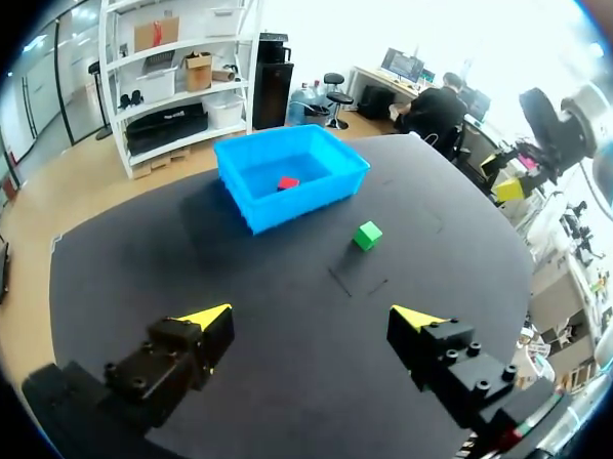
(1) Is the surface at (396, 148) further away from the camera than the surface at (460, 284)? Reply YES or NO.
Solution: YES.
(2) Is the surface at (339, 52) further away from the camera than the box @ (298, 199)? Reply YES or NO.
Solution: YES.
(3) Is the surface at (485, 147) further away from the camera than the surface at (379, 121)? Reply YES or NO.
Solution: NO.
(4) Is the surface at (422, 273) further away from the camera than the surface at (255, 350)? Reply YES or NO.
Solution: YES.
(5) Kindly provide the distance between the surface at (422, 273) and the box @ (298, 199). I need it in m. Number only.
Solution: 0.237
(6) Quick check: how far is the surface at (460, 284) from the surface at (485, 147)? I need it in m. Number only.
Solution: 2.551
